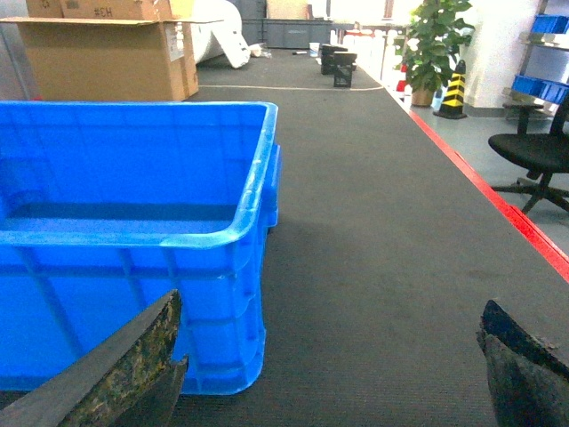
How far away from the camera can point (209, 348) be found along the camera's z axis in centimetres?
27.9

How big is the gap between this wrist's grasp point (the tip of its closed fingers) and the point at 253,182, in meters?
0.195

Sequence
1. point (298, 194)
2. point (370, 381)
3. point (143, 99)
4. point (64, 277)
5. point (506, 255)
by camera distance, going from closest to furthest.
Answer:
point (64, 277) → point (370, 381) → point (506, 255) → point (298, 194) → point (143, 99)

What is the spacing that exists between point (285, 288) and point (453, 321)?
19.0 centimetres

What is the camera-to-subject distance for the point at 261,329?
34.1cm

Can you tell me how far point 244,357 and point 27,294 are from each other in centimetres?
16.4

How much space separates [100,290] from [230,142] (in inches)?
12.40

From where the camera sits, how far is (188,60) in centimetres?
124.1

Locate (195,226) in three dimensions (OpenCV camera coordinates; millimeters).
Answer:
(-140, 9, 520)

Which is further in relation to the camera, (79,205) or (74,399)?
(79,205)

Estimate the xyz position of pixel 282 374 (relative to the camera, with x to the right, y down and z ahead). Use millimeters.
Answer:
(-8, 143, 328)

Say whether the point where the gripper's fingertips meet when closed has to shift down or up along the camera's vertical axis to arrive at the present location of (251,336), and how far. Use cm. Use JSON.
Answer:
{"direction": "down", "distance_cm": 7.6}

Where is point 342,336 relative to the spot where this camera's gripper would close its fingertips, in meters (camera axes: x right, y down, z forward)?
(0.045, 0.097, 0.263)

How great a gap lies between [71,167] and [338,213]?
1.378 feet

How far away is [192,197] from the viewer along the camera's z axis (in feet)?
1.826

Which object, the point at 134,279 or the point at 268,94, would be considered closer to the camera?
the point at 134,279

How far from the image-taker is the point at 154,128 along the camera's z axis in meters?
0.498

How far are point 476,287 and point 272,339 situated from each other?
0.856 feet

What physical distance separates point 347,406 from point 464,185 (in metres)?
0.536

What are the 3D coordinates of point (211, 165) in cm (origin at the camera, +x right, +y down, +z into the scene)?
(-11.8, -8.1, 52.7)

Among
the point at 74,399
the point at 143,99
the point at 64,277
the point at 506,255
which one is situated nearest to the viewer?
the point at 74,399

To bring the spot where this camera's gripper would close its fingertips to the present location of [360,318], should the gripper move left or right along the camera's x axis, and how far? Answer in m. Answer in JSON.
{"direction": "right", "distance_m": 0.067}

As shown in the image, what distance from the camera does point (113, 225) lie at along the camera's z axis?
521 millimetres

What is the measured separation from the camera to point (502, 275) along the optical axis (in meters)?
0.454

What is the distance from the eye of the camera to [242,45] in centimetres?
193.2

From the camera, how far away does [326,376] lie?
0.326 metres

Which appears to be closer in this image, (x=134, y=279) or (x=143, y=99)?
(x=134, y=279)
